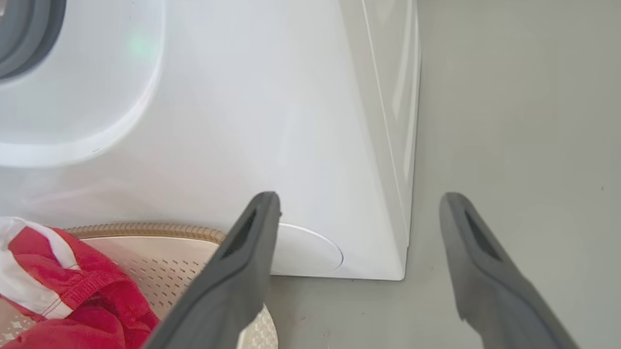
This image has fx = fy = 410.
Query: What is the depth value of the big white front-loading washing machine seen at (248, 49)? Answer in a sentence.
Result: From where the picture was taken, the big white front-loading washing machine seen at (248, 49) is about 9.3 in away.
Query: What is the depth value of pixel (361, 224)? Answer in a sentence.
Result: From where the picture was taken, pixel (361, 224) is about 13.8 in away.
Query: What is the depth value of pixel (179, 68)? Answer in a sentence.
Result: From where the picture was taken, pixel (179, 68) is about 10.1 in away.
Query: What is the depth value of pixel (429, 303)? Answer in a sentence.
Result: From where the picture was taken, pixel (429, 303) is about 16.9 in away.
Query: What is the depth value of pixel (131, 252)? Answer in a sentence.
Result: From where the picture was taken, pixel (131, 252) is about 17.4 in away.
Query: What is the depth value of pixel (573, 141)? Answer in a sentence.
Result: From where the picture was taken, pixel (573, 141) is about 20.1 in away.
